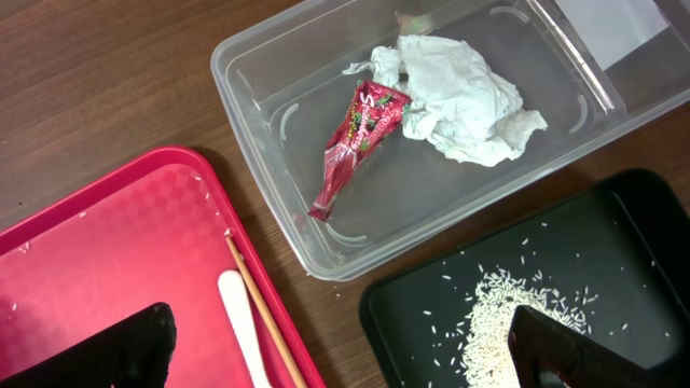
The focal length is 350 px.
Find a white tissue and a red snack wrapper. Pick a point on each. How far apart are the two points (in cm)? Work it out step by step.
White tissue: pixel (468, 116), depth ≈ 27.4 cm
Red snack wrapper: pixel (380, 104), depth ≈ 31.6 cm
Gap across the image ≈ 6.8 cm
Depth gap = 31.6 - 27.4 = 4.2 cm
Straight-line distance = sqrt(gap across the image^2 + depth gap^2) = sqrt(6.8^2 + 4.2^2) = 8.0 cm
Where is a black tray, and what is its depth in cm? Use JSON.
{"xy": [617, 230], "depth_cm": 31.1}
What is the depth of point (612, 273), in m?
0.304
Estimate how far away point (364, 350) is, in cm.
30.2
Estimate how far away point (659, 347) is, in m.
0.292
